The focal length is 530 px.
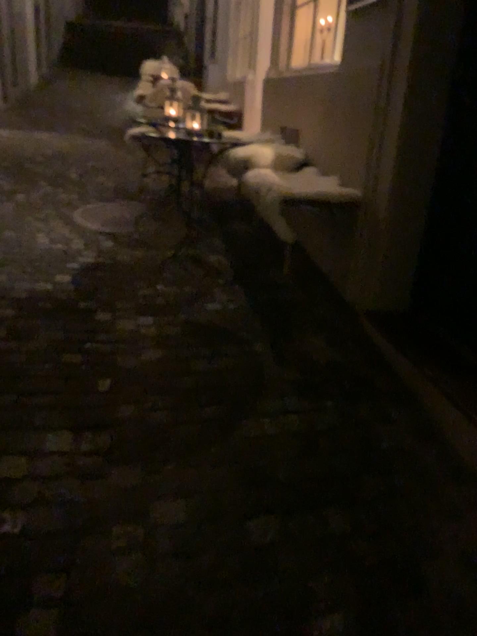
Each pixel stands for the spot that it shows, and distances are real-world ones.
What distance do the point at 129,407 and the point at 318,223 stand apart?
1.74 meters

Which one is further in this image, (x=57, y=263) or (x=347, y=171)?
(x=57, y=263)

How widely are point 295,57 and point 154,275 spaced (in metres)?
2.51

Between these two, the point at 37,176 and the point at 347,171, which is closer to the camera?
the point at 347,171

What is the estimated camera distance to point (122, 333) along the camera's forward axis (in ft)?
8.13

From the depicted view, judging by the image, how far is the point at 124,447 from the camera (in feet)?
5.89

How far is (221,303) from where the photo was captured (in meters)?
2.78

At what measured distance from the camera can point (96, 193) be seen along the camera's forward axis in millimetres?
4344

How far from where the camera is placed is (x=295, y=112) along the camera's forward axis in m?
3.85

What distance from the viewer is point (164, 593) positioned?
1328mm

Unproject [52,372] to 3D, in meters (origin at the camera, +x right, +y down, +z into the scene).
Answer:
(-0.74, 0.24, 2.12)

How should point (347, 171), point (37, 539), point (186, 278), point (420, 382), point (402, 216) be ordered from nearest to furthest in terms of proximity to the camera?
point (37, 539) → point (420, 382) → point (402, 216) → point (347, 171) → point (186, 278)

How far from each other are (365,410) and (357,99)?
60.4 inches

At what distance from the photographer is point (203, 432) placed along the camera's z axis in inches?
74.1

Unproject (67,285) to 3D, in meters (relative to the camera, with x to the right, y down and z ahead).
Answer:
(-0.91, -0.14, 2.86)

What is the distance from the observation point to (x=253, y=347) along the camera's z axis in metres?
2.39

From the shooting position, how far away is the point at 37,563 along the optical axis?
4.47 ft

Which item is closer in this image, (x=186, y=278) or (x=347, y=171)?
(x=347, y=171)

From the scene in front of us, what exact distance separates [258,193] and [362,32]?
0.92 m

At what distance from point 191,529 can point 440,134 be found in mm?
1881

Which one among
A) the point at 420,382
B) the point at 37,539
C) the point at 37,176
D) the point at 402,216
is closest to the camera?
the point at 37,539

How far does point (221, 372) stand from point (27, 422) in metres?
0.76

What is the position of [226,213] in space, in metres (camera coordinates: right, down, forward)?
(-0.09, -0.76, 4.17)
